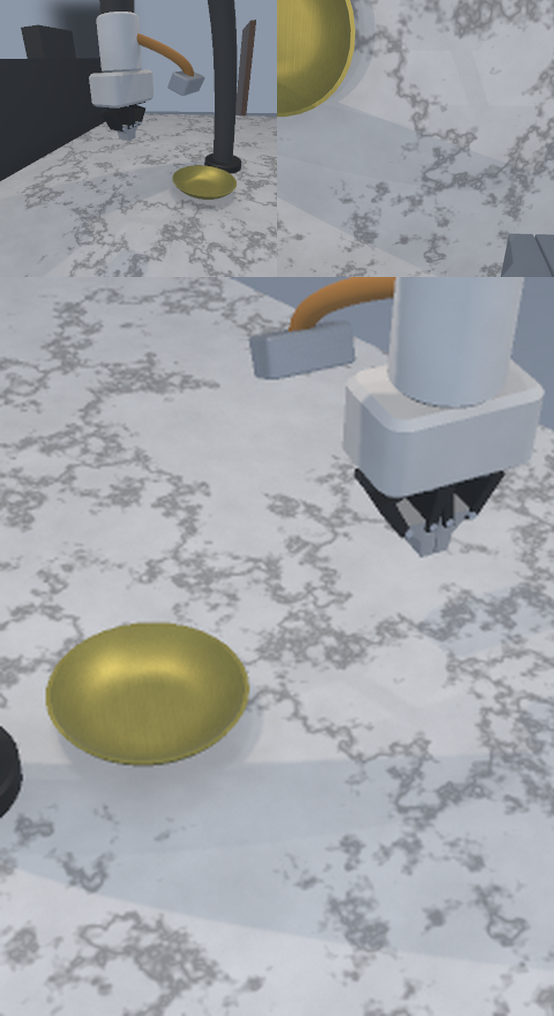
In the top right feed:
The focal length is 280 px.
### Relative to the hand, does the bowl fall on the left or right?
left

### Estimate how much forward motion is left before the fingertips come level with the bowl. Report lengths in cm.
about 14.6 centimetres

